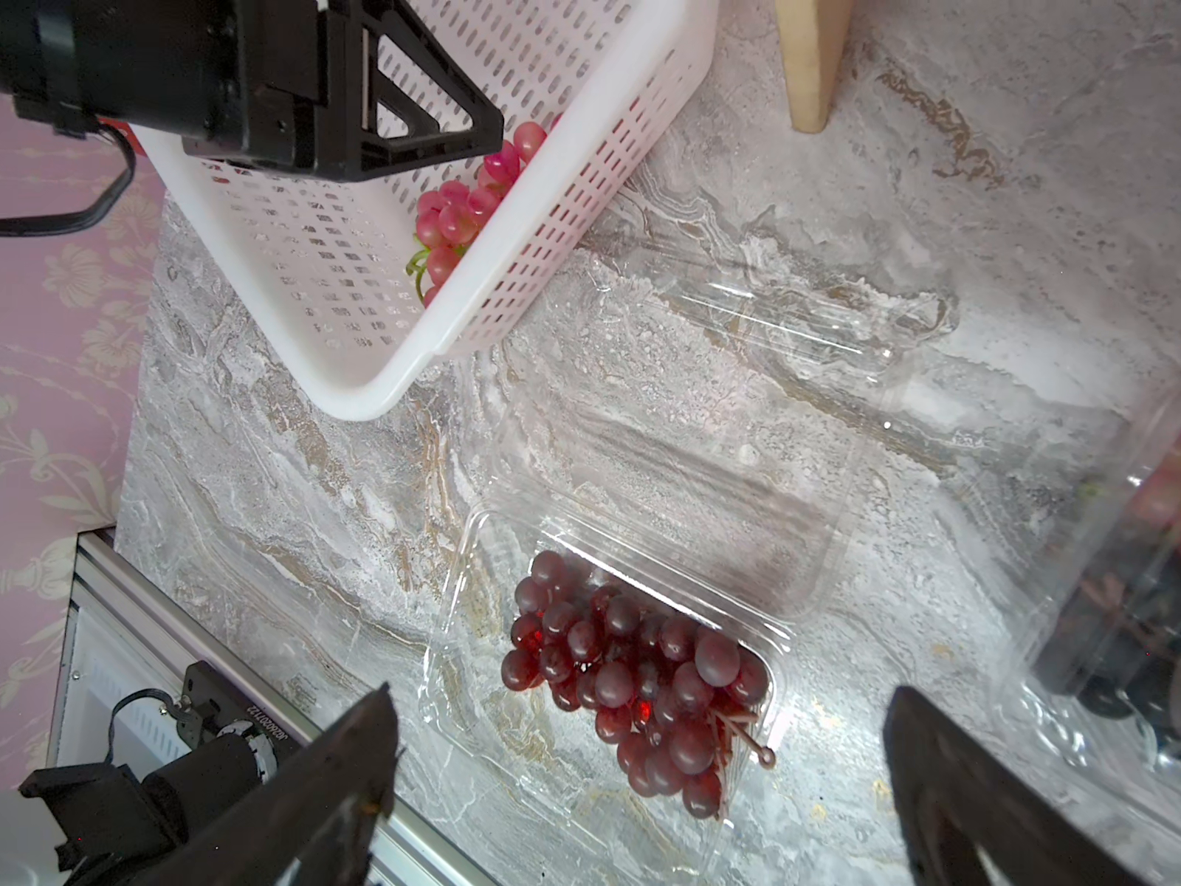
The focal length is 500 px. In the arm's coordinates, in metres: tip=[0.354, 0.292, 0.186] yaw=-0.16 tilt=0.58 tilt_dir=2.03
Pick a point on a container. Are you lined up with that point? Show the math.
Container: at (610, 63)
Spot straight below the gripper: (754, 540)
Error right in the image ≈ -0.034 m
Error up in the image ≈ 0.164 m
Image right, in the arm's axes = (cos(yaw), sin(yaw)) = (cos(-0.16), sin(-0.16)) = (0.987, -0.159)
Image up, in the arm's axes = (-sin(yaw), cos(yaw)) = (0.159, 0.987)
Move = error right × image right + error up × image up = -0.034 × (0.987, -0.159) + 0.164 × (0.159, 0.987) = (-0.007, 0.167) m
New position = tip + move = (0.354, 0.292) + (-0.007, 0.167) = (0.347, 0.459) m
Length of the move = √((-0.007)² + 0.167²) = 0.167 m
Lined up (within 0.02 m)? 0.167 ≥ 0.02, so no
